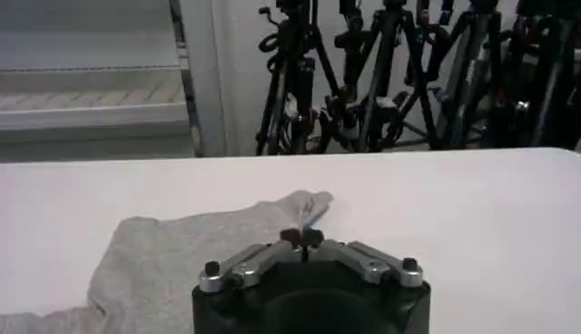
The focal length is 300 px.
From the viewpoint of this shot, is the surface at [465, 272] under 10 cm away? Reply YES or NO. NO
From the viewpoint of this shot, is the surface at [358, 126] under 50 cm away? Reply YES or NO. NO
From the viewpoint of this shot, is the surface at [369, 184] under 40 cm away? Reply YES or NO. YES
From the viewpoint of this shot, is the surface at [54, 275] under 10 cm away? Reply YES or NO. NO
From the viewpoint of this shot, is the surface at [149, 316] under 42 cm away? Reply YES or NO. YES
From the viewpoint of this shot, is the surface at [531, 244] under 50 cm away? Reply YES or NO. YES
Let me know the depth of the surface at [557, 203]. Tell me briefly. It's roughly 25.4 cm from the lens.
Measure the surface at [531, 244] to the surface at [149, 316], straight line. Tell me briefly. I'd say 25.7 cm.
